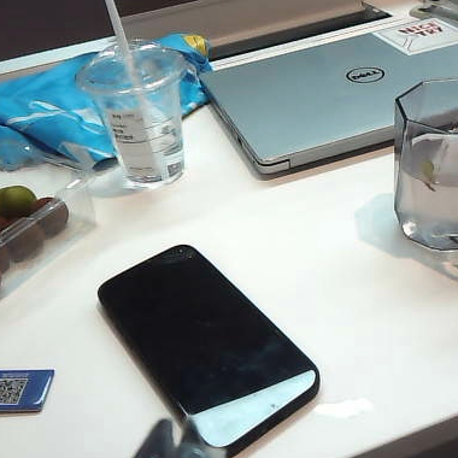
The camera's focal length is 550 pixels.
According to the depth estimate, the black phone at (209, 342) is 345 mm from the camera.
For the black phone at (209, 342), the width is 84 mm.
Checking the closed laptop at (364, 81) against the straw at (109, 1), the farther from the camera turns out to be the closed laptop.
